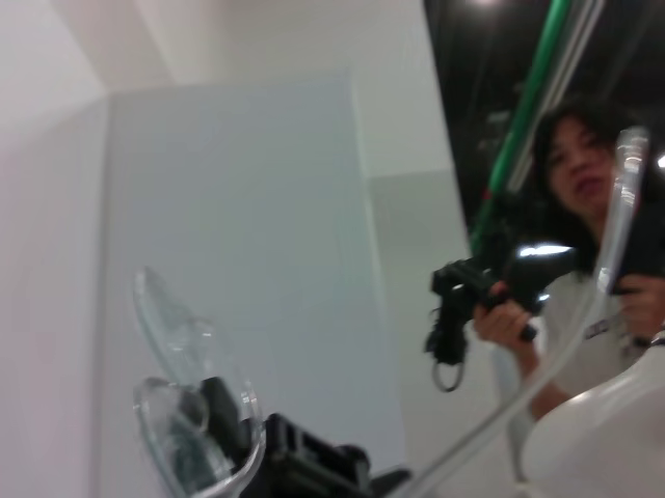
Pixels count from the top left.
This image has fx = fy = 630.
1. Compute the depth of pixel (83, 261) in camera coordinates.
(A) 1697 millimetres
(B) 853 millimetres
B
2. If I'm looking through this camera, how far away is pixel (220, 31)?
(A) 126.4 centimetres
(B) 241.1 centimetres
B
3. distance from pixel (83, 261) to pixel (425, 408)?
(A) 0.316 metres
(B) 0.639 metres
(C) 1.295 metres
C
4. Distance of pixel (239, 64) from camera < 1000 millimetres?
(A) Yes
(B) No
B
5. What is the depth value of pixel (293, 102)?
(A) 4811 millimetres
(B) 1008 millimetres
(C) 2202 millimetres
B
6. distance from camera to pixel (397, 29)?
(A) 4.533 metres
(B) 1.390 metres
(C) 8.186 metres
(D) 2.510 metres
D
